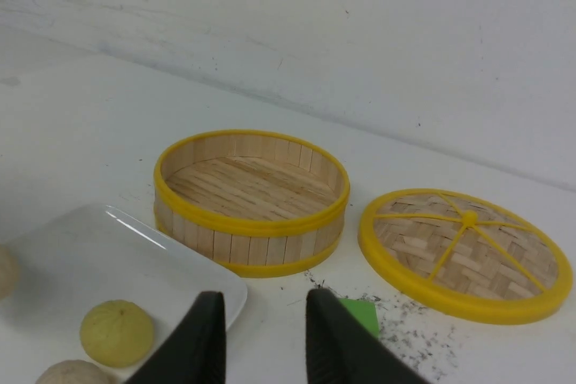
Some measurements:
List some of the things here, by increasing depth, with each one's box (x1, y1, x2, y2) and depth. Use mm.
- yellow round dumpling: [80, 300, 154, 368]; 362 mm
- woven bamboo steamer lid: [358, 189, 572, 324]; 496 mm
- round bamboo steamer basket: [154, 130, 350, 277]; 557 mm

